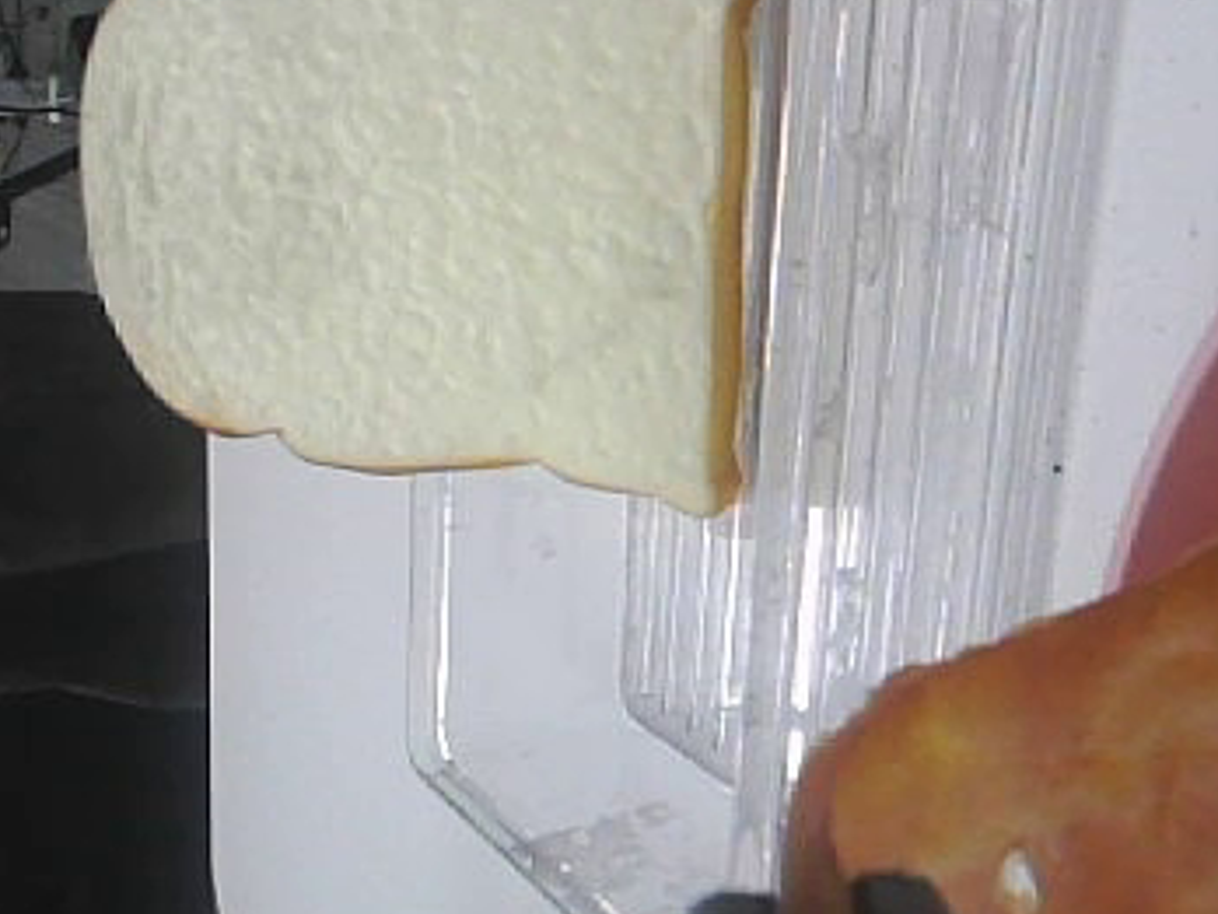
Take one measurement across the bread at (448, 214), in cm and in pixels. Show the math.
Physical span ≈ 12.9 cm
Opposite edges: (85, 201), (739, 225)
Span in the image = √((739 - 85)² + (225 - 201)²) = 654 px
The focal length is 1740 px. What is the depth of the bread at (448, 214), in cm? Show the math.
Depth = focal length · physical span / span in the image = 1740 · 12.9 / 654 = 34.3 cm
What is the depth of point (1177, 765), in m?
0.113
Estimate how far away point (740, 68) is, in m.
0.314
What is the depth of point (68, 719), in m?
2.026
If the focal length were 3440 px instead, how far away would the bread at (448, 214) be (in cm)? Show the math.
Depth = focal length · physical span / span in the image = 3440 · 12.9 / 654 = 67.9 cm
